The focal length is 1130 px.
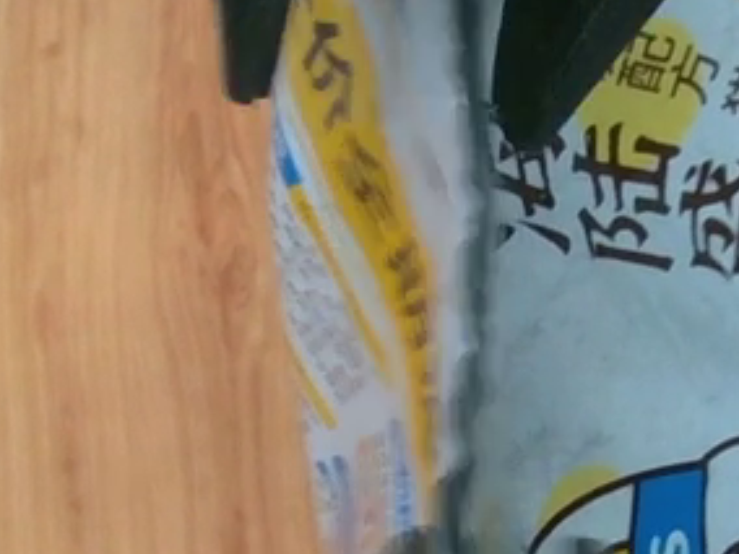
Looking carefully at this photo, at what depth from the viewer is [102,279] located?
47.9 centimetres

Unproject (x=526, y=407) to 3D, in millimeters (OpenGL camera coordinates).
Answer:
(24, -19, -167)

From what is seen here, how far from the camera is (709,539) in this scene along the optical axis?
18.1 centimetres

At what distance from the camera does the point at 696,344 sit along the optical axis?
0.192 metres

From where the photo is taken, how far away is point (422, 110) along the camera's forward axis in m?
0.167

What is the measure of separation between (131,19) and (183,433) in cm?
17.4

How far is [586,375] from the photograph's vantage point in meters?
0.175

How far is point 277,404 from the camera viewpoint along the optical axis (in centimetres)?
43.6

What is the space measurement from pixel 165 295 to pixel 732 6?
312 millimetres

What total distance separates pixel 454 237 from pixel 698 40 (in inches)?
2.31

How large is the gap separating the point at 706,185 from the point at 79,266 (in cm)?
33.8

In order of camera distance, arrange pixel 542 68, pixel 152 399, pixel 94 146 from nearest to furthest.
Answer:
pixel 542 68 → pixel 152 399 → pixel 94 146

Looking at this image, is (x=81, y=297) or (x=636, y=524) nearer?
(x=636, y=524)

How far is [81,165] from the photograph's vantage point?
49.4 centimetres

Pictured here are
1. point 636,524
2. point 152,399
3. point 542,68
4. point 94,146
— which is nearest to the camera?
point 542,68

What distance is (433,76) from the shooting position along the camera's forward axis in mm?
166

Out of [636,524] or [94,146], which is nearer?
[636,524]

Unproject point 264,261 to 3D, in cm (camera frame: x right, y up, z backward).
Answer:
(-4.0, 0.5, -44.9)

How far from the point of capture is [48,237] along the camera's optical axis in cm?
49.5

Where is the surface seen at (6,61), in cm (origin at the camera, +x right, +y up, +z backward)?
(-15.3, 9.0, -51.9)

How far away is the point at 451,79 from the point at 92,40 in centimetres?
36.6

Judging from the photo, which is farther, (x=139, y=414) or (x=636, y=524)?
(x=139, y=414)

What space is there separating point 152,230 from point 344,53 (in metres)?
0.315
